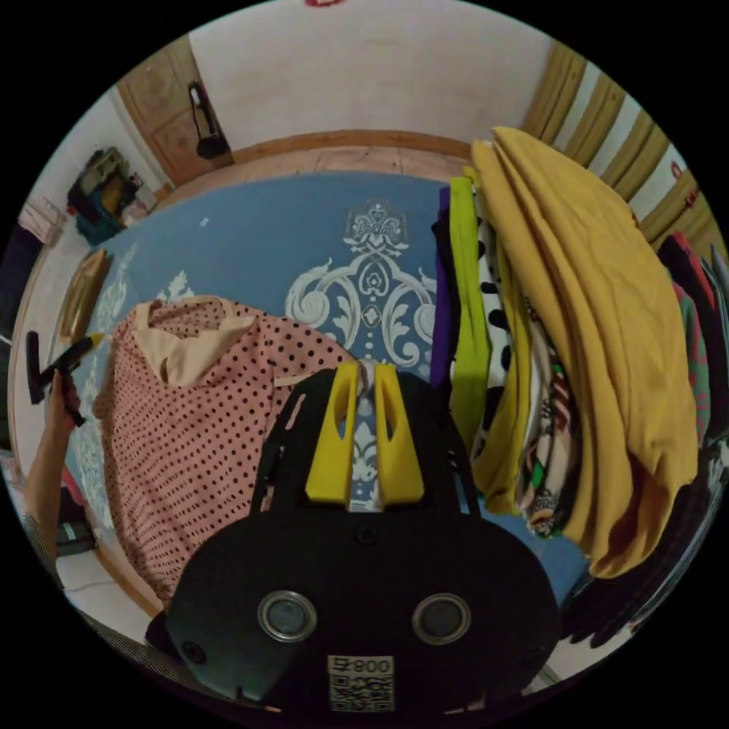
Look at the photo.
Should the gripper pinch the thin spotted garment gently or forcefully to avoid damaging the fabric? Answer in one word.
Gently

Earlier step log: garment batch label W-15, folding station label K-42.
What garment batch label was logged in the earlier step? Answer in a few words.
W-15

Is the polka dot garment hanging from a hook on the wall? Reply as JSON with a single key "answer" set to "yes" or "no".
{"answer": "no"}

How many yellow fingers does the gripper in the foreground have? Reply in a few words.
Two yellow fingers

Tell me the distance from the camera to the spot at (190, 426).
Approximately 34.5 centimeters

